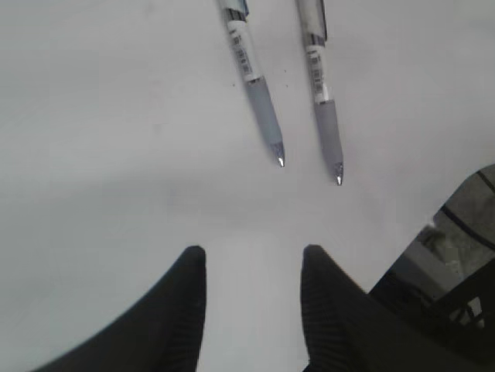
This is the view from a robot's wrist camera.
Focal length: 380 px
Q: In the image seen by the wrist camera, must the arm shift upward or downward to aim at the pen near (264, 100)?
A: up
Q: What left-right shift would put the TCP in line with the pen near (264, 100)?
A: 0.7 cm right
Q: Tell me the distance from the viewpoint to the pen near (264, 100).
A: 22.3 cm
